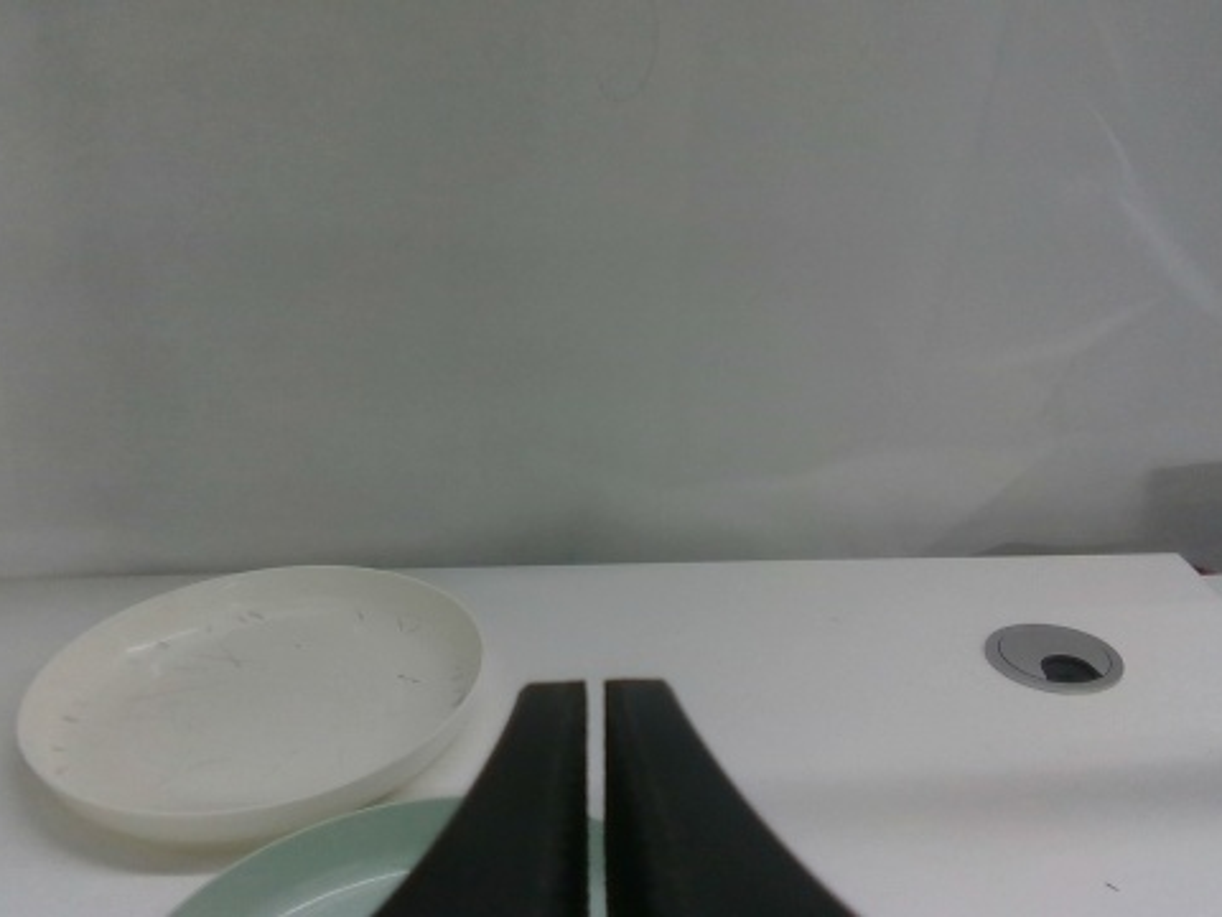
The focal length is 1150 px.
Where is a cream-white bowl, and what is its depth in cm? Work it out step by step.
Location: (255, 699)
Edges: (39, 775), (476, 629)
Span in the image = √((476 − 39)² + (775 − 629)²) = 461 px
Physical span ≈ 18.1 cm
Depth = focal length × physical span ÷ span in the image = 1150 × 18.1 ÷ 461 = 45.2 cm
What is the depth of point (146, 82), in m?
0.524
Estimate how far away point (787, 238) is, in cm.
56.2
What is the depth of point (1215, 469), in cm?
62.9
